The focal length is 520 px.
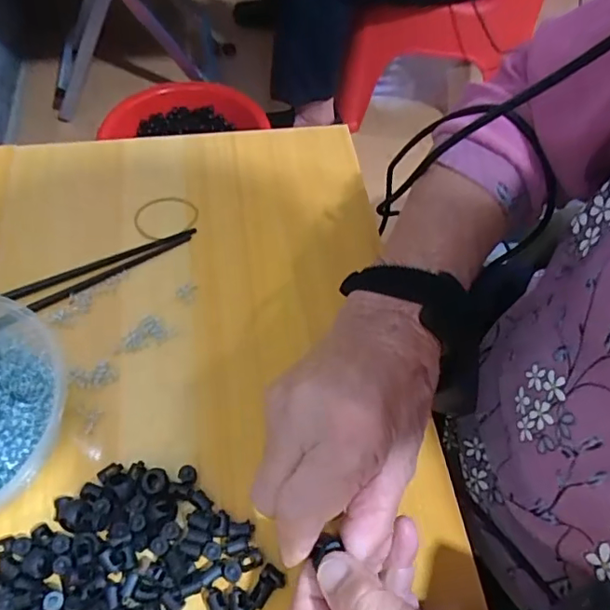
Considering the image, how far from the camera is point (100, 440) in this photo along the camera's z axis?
327 millimetres

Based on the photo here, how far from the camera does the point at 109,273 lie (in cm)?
39.7

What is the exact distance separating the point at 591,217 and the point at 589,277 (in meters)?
0.049

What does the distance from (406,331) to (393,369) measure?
1.10 inches

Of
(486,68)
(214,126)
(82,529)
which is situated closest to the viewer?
(82,529)

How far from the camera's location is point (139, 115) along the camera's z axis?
113.8 cm

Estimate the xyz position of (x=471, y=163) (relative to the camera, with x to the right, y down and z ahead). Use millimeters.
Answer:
(102, -86, 316)

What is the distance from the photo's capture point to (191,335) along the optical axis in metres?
0.372

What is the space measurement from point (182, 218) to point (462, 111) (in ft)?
0.753

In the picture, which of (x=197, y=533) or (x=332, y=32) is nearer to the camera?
(x=197, y=533)

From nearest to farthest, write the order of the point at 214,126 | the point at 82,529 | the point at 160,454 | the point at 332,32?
the point at 82,529 → the point at 160,454 → the point at 332,32 → the point at 214,126

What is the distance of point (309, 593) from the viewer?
0.814ft

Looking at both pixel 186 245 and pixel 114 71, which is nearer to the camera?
pixel 186 245

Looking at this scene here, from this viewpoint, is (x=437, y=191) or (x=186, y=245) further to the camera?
(x=186, y=245)

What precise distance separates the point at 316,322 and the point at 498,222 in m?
0.145

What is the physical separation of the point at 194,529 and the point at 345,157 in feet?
1.091

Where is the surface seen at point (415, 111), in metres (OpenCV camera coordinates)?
(0.276, -0.482, 1.292)

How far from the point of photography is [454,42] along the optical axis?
3.430 feet

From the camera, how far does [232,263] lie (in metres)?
0.408

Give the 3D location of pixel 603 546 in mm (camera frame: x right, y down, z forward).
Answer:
(148, 120, 256)

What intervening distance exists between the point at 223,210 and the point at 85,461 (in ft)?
0.723

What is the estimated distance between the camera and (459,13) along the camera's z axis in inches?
39.46

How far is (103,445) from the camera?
0.325 metres
